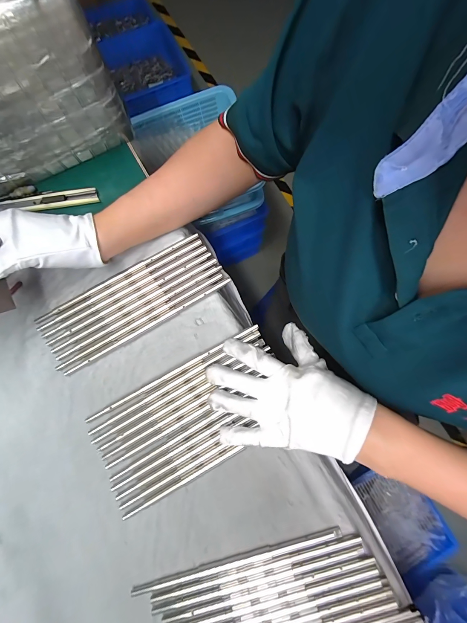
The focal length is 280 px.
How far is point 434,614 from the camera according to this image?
0.684m

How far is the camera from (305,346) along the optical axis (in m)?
0.304

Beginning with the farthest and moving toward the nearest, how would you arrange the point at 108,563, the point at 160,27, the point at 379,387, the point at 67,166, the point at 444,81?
the point at 160,27 → the point at 67,166 → the point at 108,563 → the point at 379,387 → the point at 444,81

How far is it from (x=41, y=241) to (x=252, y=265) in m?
0.888

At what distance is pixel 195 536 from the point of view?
0.284 meters

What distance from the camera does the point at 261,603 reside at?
269mm

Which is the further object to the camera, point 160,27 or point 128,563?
point 160,27

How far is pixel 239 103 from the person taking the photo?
0.915ft

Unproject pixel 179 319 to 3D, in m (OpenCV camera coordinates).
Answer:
(-0.064, 0.010, 0.325)

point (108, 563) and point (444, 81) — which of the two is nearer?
point (444, 81)

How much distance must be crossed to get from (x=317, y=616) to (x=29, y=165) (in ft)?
1.865

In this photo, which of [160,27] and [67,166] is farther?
[160,27]

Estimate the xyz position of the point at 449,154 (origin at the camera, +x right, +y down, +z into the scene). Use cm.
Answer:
(11.3, -8.2, 14.5)

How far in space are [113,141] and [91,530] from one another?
447mm

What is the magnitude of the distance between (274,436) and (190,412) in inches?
3.70

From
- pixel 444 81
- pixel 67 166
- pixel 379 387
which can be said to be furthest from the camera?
pixel 67 166

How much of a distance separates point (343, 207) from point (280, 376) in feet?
0.541

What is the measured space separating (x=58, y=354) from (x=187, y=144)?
10.89 inches

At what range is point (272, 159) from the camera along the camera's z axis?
0.279 meters

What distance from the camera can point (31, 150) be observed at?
310 millimetres

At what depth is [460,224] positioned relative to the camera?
6.21 inches

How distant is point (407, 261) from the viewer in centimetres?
17.2

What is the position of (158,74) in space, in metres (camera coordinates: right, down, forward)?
(-0.298, -0.945, 1.103)
